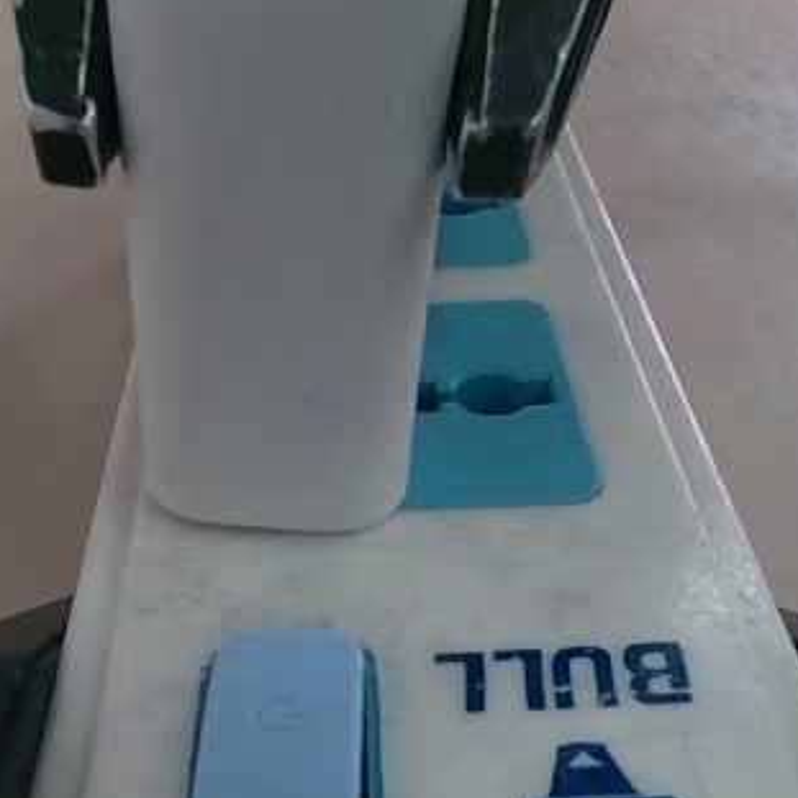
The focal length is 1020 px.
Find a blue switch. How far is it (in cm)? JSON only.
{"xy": [286, 755], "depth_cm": 6.8}
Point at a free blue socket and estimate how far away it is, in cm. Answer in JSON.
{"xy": [501, 404], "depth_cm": 10.3}
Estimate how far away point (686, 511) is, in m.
0.09
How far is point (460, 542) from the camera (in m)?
0.09
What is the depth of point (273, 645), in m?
0.07
